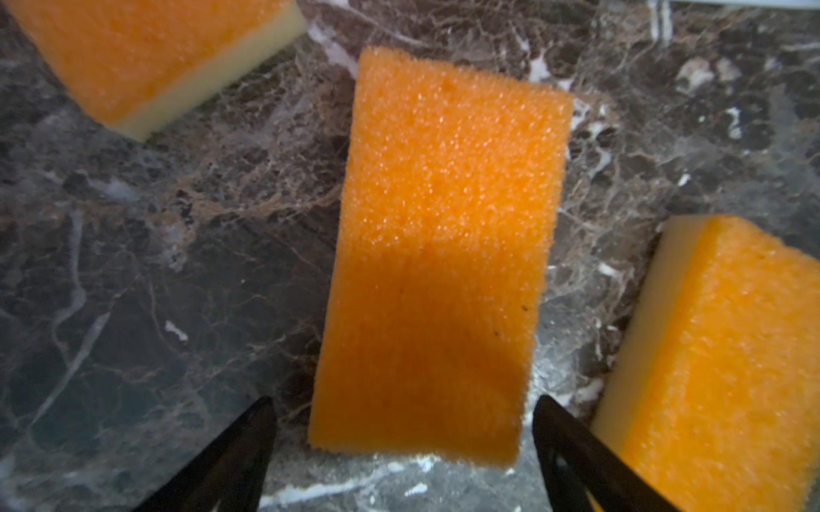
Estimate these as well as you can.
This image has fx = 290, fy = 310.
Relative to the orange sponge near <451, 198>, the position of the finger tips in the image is lower.
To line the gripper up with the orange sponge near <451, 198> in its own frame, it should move 1.5 centimeters to the right and 6.1 centimeters up.
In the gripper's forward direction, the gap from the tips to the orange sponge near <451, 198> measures 2.3 centimeters.
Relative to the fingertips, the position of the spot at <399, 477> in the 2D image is lower.
